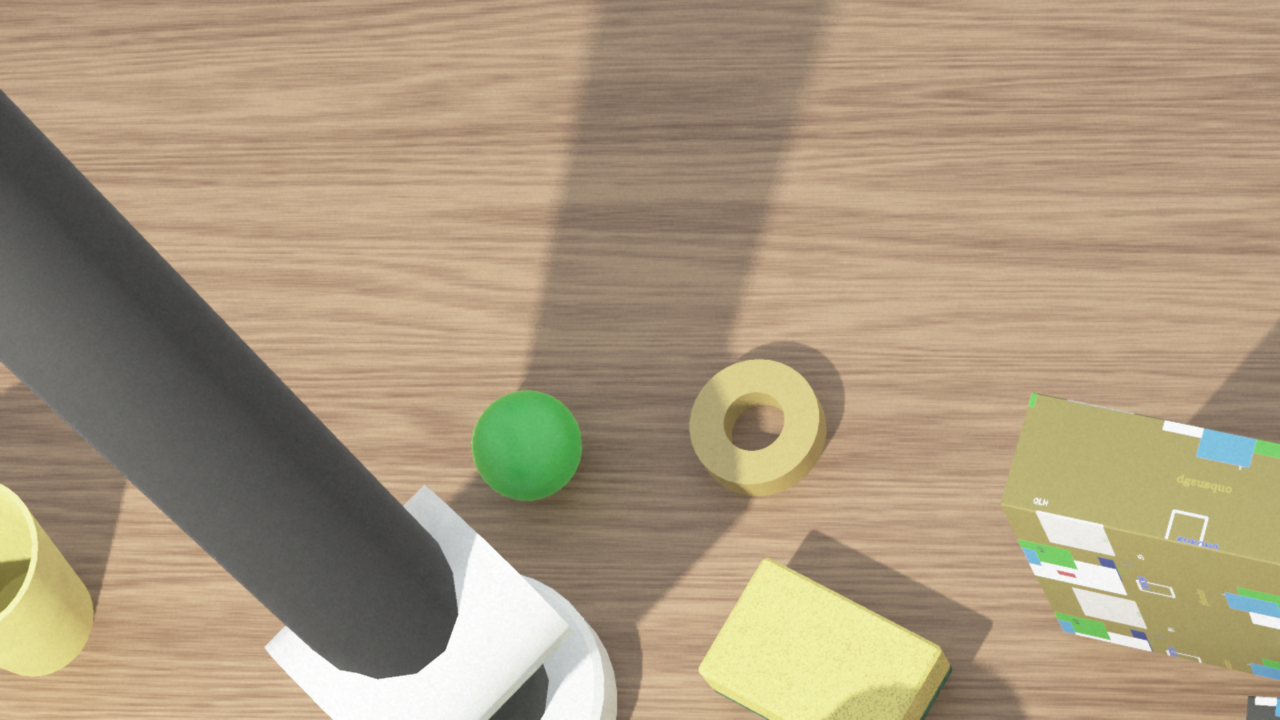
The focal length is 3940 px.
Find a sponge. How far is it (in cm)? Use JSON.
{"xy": [820, 655], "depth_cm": 194.3}
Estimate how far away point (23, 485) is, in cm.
212.5
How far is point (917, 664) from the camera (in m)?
1.929
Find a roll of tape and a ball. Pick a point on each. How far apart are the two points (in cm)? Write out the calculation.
Roll of tape: at (773, 459), depth ≈ 200.4 cm
Ball: at (526, 445), depth ≈ 200.1 cm
Difference across the image ≈ 12.6 cm
Depth difference = 200.4 − 200.1 = 0.3 cm
Distance = √(difference across the image² + depth difference²) = √(12.6² + 0.3²) = 12.6 cm
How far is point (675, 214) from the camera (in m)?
2.087
